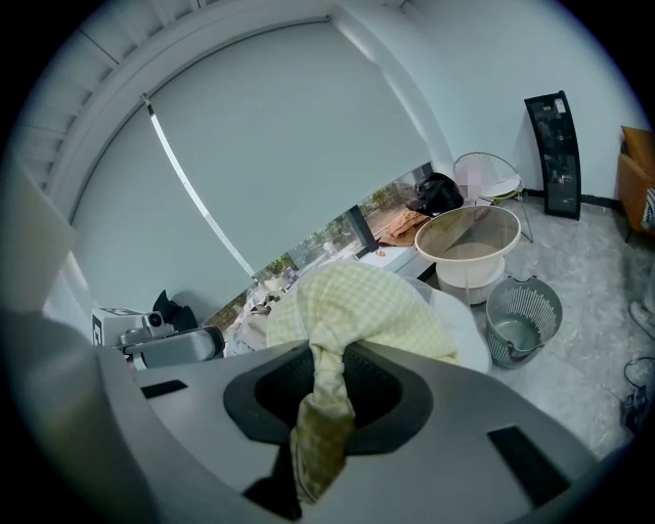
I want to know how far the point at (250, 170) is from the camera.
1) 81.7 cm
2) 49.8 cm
1
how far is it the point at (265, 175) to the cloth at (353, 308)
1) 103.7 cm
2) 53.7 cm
1
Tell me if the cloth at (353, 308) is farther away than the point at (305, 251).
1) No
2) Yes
1
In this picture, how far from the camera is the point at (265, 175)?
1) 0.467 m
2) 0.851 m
2
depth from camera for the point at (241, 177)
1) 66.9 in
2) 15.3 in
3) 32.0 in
3
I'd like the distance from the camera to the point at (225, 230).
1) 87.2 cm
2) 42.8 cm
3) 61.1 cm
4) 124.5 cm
1
